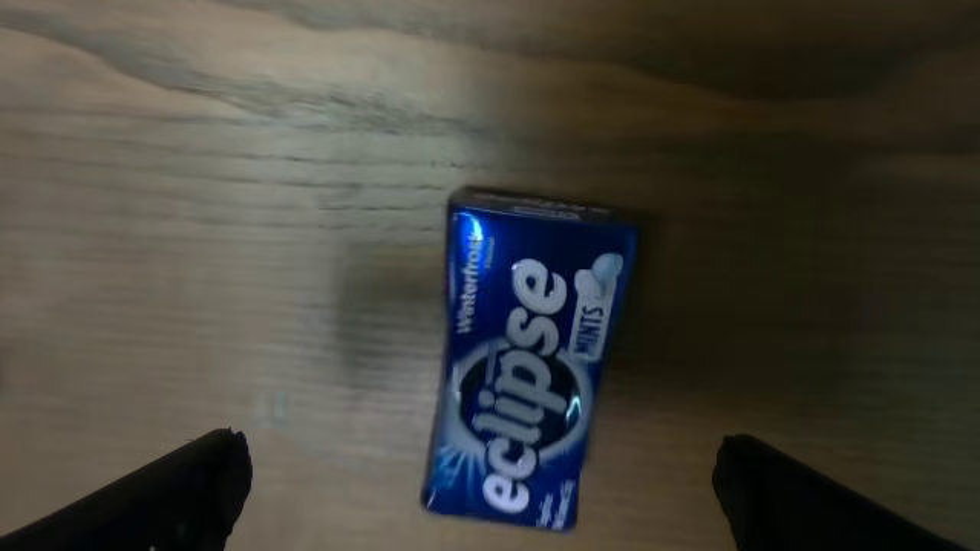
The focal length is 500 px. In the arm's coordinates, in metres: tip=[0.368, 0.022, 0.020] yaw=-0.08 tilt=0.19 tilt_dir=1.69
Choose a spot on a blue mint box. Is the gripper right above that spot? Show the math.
Blue mint box: at (529, 375)
Where the gripper would land: (490, 404)
Gap right in the image ~ 0.007 m
Gap up in the image ~ 0.008 m
Image right, in the arm's axes = (cos(yaw), sin(yaw)) = (cos(-0.08), sin(-0.08)) = (0.997, -0.080)
Image up, in the arm's axes = (-sin(yaw), cos(yaw)) = (0.080, 0.997)
Move = gap right * image right + gap up * image up = 0.007 * (0.997, -0.080) + 0.008 * (0.080, 0.997) = (0.008, 0.007) m
Target = tip + move = (0.368, 0.022) + (0.008, 0.007) = (0.376, 0.029) m
Length of the move = sqrt(0.008**2 + 0.007**2) = 0.011 m
Lined up (within 0.02 m)? 0.011 < 0.02, so yes
